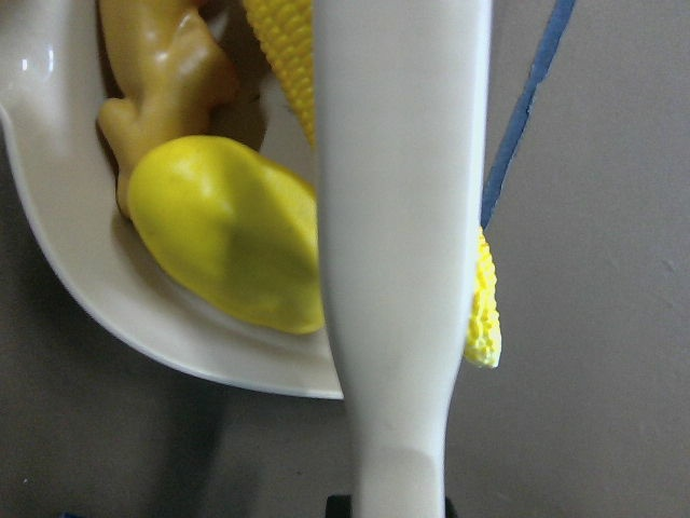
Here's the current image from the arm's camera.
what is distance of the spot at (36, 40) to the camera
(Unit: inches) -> 8.2 inches
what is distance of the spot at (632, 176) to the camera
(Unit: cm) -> 25.7 centimeters
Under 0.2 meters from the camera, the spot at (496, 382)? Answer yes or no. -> No
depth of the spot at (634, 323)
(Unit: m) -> 0.271 meters
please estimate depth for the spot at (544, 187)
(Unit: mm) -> 256 millimeters
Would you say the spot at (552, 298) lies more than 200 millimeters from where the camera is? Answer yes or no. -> Yes
